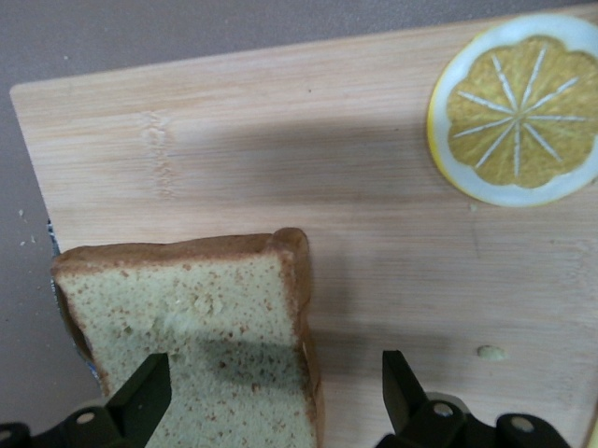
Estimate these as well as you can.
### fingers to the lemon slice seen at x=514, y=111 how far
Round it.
0.13 meters

